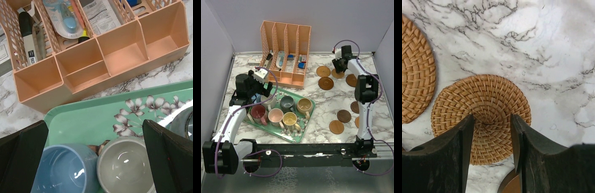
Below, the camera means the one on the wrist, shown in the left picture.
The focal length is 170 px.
In image terms, is the cream cup near 126,168 left of the end effector? Answer yes or no.
=> no
Tell me the sideways distance I'd have to cover to line up with the blue cup near 61,172. No need to be exact.
=> Centering the tool tip on the blue cup near 61,172 calls for a sideways translation of 71 mm to the left.
how far ahead of the gripper tips is the blue cup near 61,172 along its axis
No need to be exact.
=> The approach depth from the fingertips to the blue cup near 61,172 is about 17 mm.
How far forward is the cream cup near 126,168, measured from the fingertips along where the gripper points? No need to be exact.
=> The fingertips would draw even with the cream cup near 126,168 after a forward move of 16 mm.
